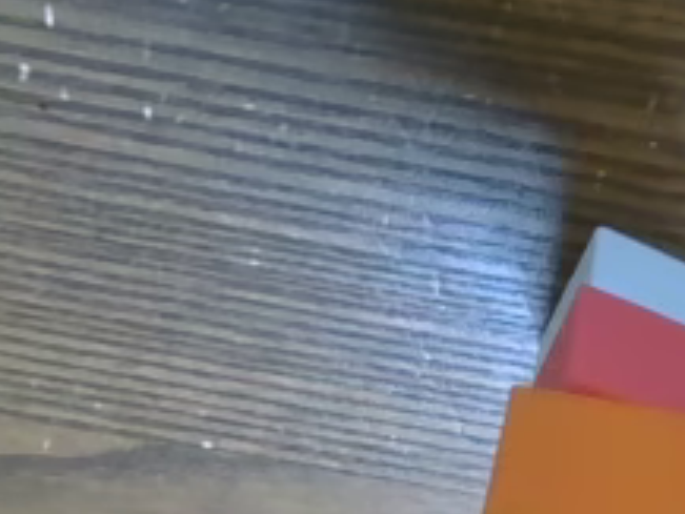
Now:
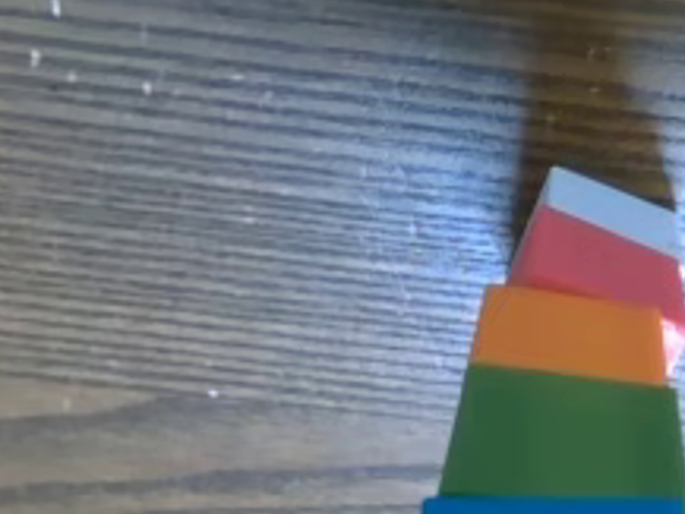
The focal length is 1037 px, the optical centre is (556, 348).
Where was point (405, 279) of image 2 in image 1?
[425, 337]
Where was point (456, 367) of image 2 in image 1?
[476, 437]
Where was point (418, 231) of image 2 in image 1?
[442, 287]
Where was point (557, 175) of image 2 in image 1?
[603, 236]
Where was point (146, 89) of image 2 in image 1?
[147, 113]
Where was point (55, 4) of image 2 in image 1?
[48, 13]
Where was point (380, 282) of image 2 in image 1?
[397, 339]
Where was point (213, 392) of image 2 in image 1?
[206, 443]
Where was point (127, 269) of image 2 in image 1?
[118, 307]
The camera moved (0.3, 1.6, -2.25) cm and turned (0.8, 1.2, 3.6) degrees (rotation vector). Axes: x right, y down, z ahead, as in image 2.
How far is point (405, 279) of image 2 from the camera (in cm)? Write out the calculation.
In image 1: (425, 337)
Lens distortion: small
Without the rotation = (425, 337) rotated by (-0.8, -1.2, -3.6) degrees = (403, 360)
Disparity in y = 360 - 279 = 81 px
Pixels from centre = 360 - 348 = 12 px
Depth = (focal length * move down - pixels from centre * move ahead) / disparity = (1037 * 1.6 - 12 * (-2.25)) / 81 = (1659.2 - (-27)) / 81 = 1686.2 / 81 = 20.8 cm
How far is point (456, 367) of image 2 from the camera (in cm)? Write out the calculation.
In image 1: (476, 437)
Lens distortion: small
Without the rotation = (476, 437) rotated by (-0.8, -1.2, -3.6) degrees = (460, 457)
Disparity in y = 457 - 367 = 90 px
Pixels from centre = 457 - 348 = 109 px
Depth = (focal length * move down - pixels from centre * move ahead) / disparity = (1037 * 1.6 - 109 * (-2.25)) / 90 = (1659.2 - (-245.25)) / 90 = 1904.45 / 90 = 21.2 cm
